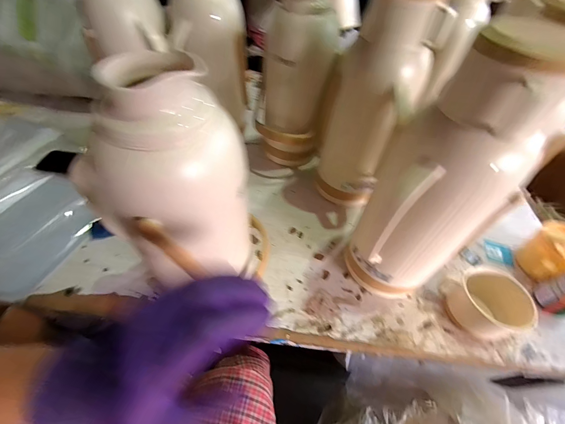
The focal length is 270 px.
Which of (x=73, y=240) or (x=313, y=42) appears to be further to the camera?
(x=73, y=240)

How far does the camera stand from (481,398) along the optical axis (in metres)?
0.52

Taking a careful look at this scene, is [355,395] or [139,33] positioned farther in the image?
[355,395]

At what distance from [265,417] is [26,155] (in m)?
0.79

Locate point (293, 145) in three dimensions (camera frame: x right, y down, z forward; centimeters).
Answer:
(2.7, -15.8, 63.3)

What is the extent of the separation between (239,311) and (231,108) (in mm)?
591

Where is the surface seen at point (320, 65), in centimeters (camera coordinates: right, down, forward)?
(7.6, -29.2, 53.1)

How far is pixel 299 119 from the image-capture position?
0.61 m

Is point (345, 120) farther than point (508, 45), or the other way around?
point (345, 120)

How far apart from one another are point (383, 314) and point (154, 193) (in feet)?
1.46

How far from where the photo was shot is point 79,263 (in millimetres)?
509

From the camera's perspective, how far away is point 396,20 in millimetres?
377

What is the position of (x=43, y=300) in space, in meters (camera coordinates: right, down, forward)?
(-0.415, 0.154, 0.463)

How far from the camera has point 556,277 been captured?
486 mm

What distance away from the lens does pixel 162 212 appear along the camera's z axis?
25.1 centimetres

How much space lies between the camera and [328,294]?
509mm

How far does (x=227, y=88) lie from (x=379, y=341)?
614 millimetres

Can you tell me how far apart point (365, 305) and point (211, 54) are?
1.936 feet

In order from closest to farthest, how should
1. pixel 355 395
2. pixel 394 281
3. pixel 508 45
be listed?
pixel 508 45 → pixel 394 281 → pixel 355 395

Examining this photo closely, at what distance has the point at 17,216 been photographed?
604 mm

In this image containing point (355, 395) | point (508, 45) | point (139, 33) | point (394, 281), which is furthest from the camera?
point (355, 395)

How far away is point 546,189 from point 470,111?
1.51 m

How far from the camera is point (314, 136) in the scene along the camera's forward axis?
63.4 centimetres
